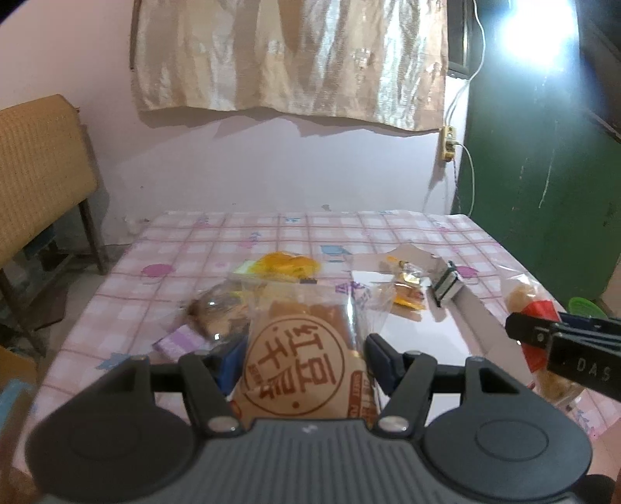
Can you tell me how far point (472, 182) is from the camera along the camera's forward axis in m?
1.06

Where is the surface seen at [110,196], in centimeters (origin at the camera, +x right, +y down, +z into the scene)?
(-87.4, -32.3, 101.0)

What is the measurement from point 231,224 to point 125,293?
29.7 cm

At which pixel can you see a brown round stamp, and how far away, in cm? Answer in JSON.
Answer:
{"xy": [301, 365], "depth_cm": 10.0}

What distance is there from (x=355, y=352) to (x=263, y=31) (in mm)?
1098

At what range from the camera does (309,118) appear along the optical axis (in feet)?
3.22

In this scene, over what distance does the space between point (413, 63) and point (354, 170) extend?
527mm

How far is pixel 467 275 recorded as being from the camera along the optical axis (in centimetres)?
49.7

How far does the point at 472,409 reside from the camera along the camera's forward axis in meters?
0.06

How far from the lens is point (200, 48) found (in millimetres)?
722

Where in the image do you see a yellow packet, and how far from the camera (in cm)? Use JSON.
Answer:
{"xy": [289, 263], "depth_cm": 42.9}

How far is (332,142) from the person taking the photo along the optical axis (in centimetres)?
104.5

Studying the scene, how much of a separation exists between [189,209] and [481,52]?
56.20 inches

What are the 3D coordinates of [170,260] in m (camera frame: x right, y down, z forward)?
(-0.259, -0.018, 0.493)

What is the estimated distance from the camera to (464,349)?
1.105ft

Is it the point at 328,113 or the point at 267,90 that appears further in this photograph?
the point at 328,113

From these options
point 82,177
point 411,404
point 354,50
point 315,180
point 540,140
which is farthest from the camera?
point 315,180

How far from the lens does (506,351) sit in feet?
0.93

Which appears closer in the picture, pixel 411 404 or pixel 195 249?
pixel 411 404
